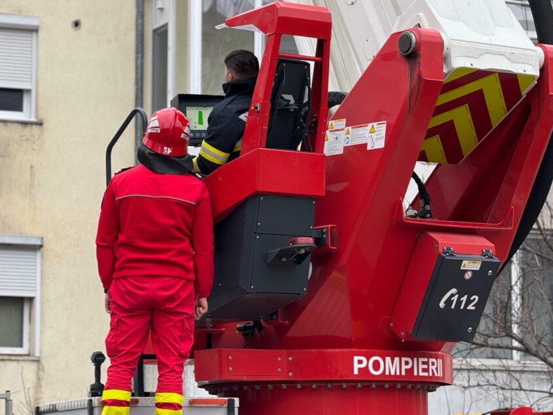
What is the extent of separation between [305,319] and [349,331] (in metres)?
0.37

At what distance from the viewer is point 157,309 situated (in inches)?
480

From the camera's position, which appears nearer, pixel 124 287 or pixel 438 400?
pixel 124 287

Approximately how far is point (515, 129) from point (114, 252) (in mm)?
2418

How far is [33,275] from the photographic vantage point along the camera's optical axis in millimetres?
31424

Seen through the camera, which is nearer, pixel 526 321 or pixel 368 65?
pixel 368 65

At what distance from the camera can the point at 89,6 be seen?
32.8 m

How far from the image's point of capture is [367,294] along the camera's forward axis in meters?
12.9

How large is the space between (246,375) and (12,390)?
1761cm

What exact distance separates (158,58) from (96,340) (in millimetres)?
3972

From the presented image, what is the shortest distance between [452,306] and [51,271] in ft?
63.6

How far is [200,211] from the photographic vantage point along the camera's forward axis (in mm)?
12435

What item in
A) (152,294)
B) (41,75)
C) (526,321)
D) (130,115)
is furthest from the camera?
(41,75)

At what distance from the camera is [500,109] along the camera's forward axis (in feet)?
43.7

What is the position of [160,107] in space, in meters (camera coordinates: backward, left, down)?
(-32.44, 1.53, -1.31)

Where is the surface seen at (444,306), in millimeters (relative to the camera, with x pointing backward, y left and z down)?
(-12543, -850, 503)

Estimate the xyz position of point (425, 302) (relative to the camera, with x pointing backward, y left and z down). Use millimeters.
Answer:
(-12535, -756, 482)

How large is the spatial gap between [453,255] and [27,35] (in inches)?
802

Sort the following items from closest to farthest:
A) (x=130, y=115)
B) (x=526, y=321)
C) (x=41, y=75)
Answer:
(x=130, y=115), (x=526, y=321), (x=41, y=75)

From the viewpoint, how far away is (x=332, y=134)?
13.3 meters

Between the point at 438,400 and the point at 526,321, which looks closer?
the point at 526,321

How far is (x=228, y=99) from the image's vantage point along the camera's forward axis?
43.7 feet

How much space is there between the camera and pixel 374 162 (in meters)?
12.6
